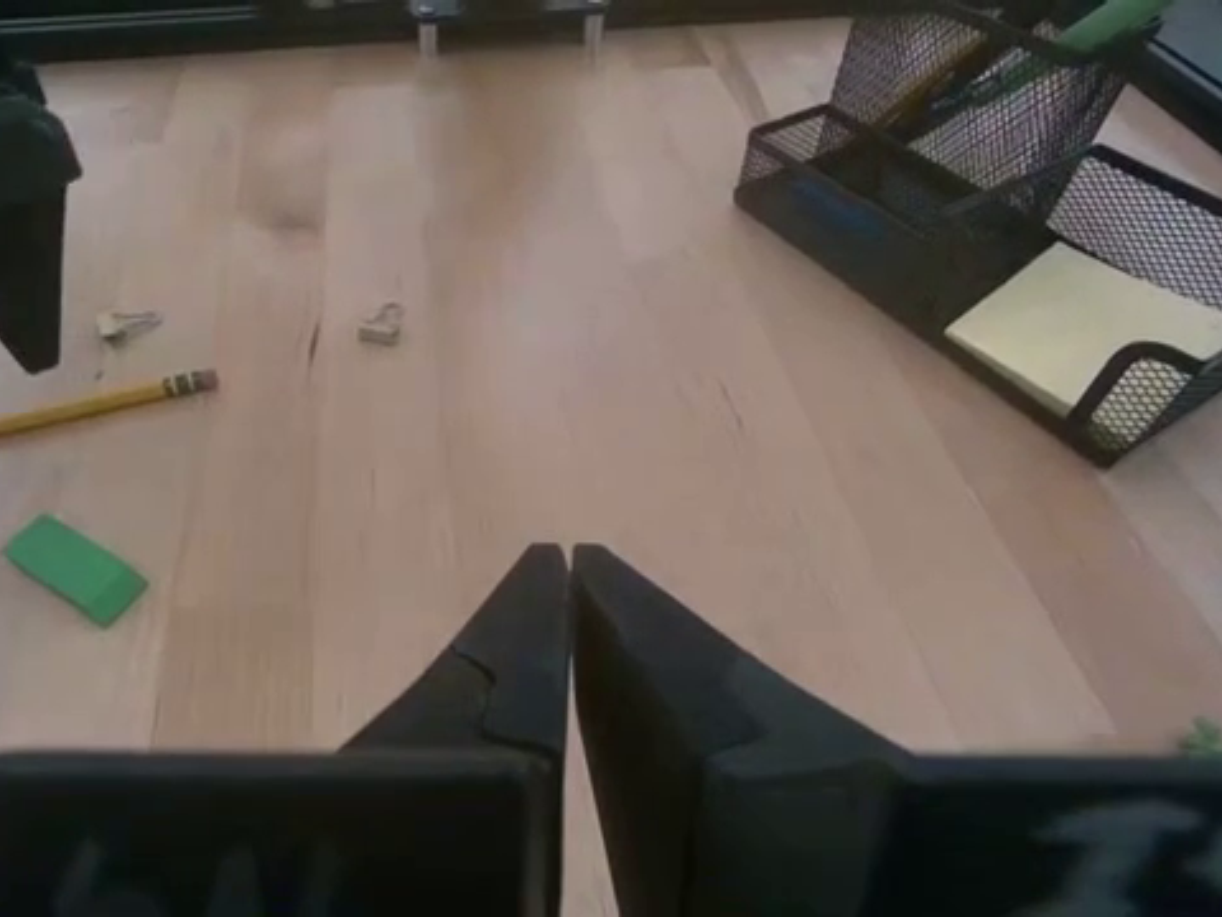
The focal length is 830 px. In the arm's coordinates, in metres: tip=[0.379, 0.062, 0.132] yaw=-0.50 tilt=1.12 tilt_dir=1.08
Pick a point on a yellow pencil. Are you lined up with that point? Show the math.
Yellow pencil: pixel (187, 383)
Where the gripper would land if lowered straight down: (554, 903)
Error right in the picture: about -0.138 m
Error up in the picture: about 0.187 m
Picture right, in the arm's axes = (cos(yaw), sin(yaw)) = (cos(-0.50), sin(-0.50)) = (0.878, -0.479)
Picture up, in the arm's axes = (-sin(yaw), cos(yaw)) = (0.479, 0.878)
Move = error right * picture right + error up * picture up = -0.138 * (0.878, -0.479) + 0.187 * (0.479, 0.878) = (-0.032, 0.230) m
Goal = tip + move = (0.379, 0.062) + (-0.032, 0.230) = (0.347, 0.292) m
Distance to move = sqrt((-0.032)^2 + 0.230^2) = 0.232 m
Lined up (within 0.02 m)? 0.232 >= 0.02, so no
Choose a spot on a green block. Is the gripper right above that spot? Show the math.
Green block: pixel (52, 551)
Where the gripper would land if lowered straight down: (554, 903)
Error right in the picture: about -0.164 m
Error up in the picture: about 0.105 m
Picture right, in the arm's axes = (cos(yaw), sin(yaw)) = (cos(-0.50), sin(-0.50)) = (0.878, -0.479)
Picture up, in the arm's axes = (-sin(yaw), cos(yaw)) = (0.479, 0.878)
Move = error right * picture right + error up * picture up = -0.164 * (0.878, -0.479) + 0.105 * (0.479, 0.878) = (-0.094, 0.171) m
Goal = tip + move = (0.379, 0.062) + (-0.094, 0.171) = (0.285, 0.233) m
Distance to move = sqrt((-0.094)^2 + 0.171^2) = 0.195 m
Lined up (within 0.02 m)? 0.195 >= 0.02, so no
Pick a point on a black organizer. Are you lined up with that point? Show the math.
Black organizer: pixel (1001, 154)
Where the gripper would land if lowered straight down: (554, 903)
Error right in the picture: about 0.205 m
Error up in the picture: about 0.274 m
Picture right, in the arm's axes = (cos(yaw), sin(yaw)) = (cos(-0.50), sin(-0.50)) = (0.878, -0.479)
Picture up, in the arm's axes = (-sin(yaw), cos(yaw)) = (0.479, 0.878)
Move = error right * picture right + error up * picture up = 0.205 * (0.878, -0.479) + 0.274 * (0.479, 0.878) = (0.311, 0.142) m
Goal = tip + move = (0.379, 0.062) + (0.311, 0.142) = (0.690, 0.204) m
Distance to move = sqrt(0.311^2 + 0.142^2) = 0.342 m
Lined up (within 0.02 m)? 0.342 >= 0.02, so no
